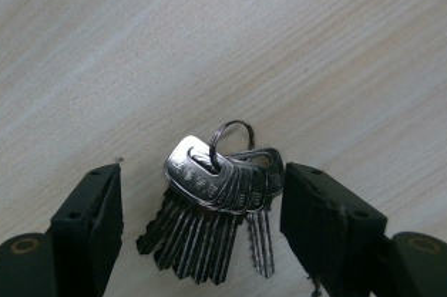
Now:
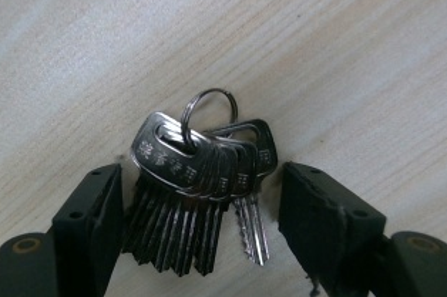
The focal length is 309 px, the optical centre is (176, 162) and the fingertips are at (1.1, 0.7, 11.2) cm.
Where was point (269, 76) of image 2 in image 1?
[281, 114]
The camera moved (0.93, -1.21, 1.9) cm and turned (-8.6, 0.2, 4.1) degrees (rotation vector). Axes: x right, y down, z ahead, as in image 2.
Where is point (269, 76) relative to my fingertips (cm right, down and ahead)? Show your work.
Match in image 1: (281, 114)
Lens distortion: small
With the camera's turn undone = (281, 114) rotated by (8.6, -0.2, -4.1) degrees = (278, 57)
Disparity in y = 57 - 76 = -19 px
Pixels from centre = 57 - 162 = -105 px
Depth = (focal length * move down - pixels from centre * move ahead) / disparity = (309 * (-1.21) - (-105) * 1.9) / (-19) = (-373.89 - (-199.5)) / (-19) = -174.39 / (-19) = 9.2 cm
Right of the camera = (x - centre x) * depth / focal length = (269 - 176) * 9.2 / 309 = 2.8 cm
Down from the camera = (y - centre y) * depth / focal length = (76 - 162) * 9.2 / 309 = -2.6 cm
Offset = (right, down, depth) - fingertips = (2.8, -2.6, 9.2) - (1.1, 0.7, 11.2) = (1.7, -3.3, -2.0) cm
Between the fingers? no
